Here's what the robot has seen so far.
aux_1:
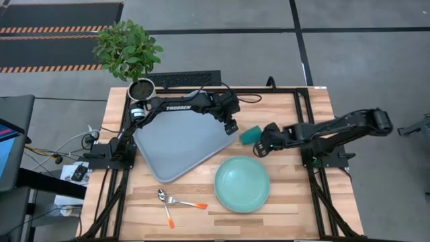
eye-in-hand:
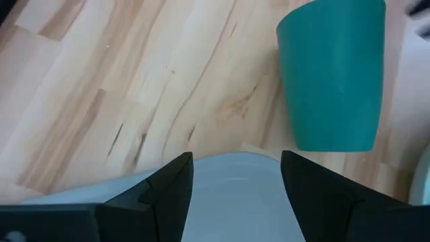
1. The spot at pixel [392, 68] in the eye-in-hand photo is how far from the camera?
Around 8.9 inches.
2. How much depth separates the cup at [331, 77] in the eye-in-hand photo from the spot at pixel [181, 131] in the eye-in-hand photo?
Around 2.0 inches.
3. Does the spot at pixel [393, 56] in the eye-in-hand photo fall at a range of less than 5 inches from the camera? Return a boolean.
False
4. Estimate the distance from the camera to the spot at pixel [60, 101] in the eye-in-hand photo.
Around 7.0 inches.
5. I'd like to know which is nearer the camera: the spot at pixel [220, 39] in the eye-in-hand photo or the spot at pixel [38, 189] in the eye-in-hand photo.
The spot at pixel [38, 189] in the eye-in-hand photo.
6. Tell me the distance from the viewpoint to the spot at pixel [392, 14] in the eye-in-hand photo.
Around 9.4 inches.
